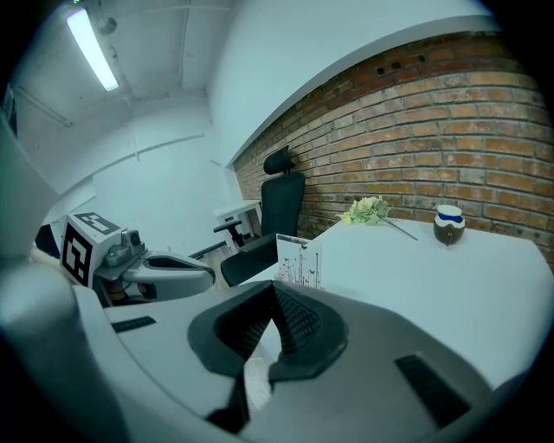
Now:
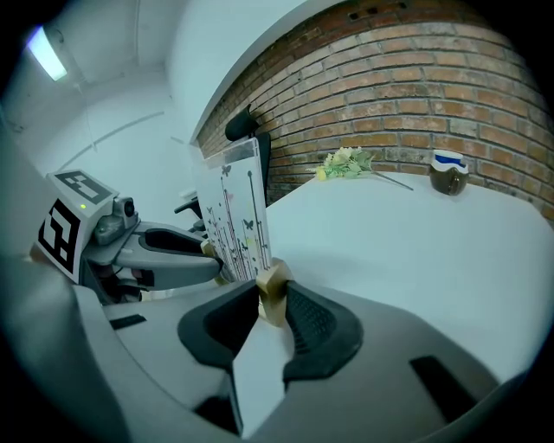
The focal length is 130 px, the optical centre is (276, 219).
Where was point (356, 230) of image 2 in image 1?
[366, 272]
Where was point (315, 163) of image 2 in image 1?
[342, 203]
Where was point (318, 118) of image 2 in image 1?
[346, 165]
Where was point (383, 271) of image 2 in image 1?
[378, 299]
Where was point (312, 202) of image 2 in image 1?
[338, 246]
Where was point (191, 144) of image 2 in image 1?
[227, 168]
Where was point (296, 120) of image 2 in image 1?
[327, 165]
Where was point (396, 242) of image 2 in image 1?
[391, 282]
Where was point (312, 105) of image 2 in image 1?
[343, 153]
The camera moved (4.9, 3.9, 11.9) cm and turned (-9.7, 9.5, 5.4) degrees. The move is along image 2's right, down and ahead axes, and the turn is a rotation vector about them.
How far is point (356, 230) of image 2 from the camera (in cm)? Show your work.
In image 1: (366, 272)
Lens distortion: too large to triangulate
Depth by eye ≈ 17.8 cm
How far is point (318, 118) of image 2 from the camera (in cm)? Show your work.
In image 1: (346, 165)
Lens distortion: too large to triangulate
Depth by eye ≈ 49.8 cm
